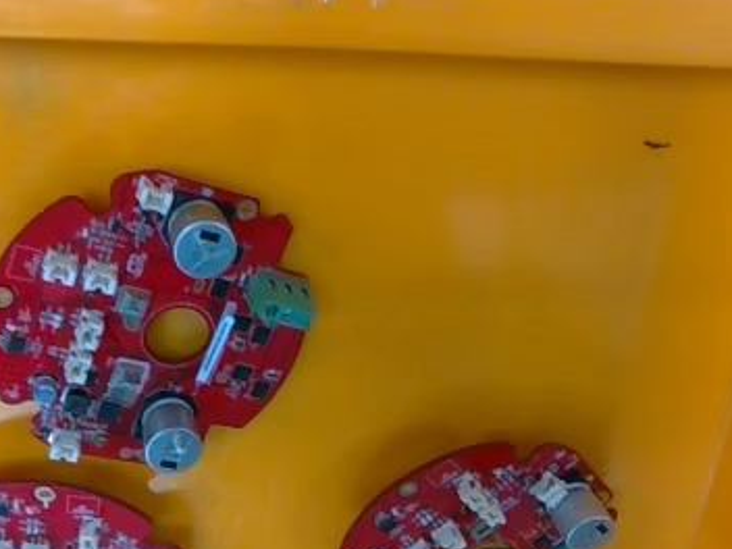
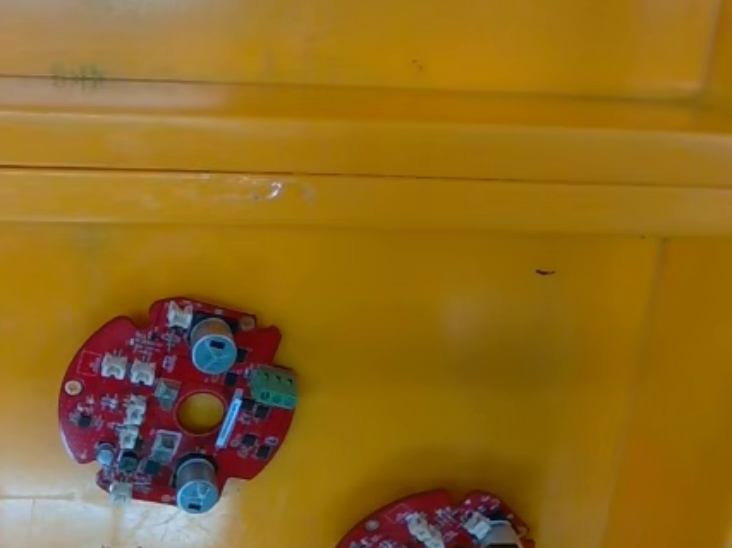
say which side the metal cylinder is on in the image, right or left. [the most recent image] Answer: left
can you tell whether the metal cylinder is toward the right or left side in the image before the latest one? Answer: left
